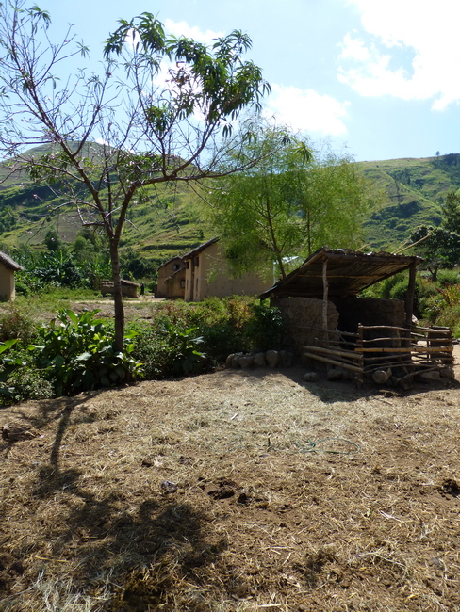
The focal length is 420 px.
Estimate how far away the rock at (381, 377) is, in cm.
669.9
